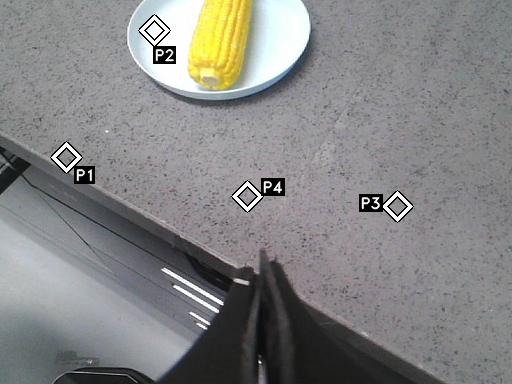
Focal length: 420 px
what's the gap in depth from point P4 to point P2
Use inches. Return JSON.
{"result_in": 3.8}
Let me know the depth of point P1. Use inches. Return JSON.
{"result_in": 14.5}
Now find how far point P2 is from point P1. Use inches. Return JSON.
{"result_in": 6.6}
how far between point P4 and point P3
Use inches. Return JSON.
{"result_in": 4.8}
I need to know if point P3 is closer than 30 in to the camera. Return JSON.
{"result": true}
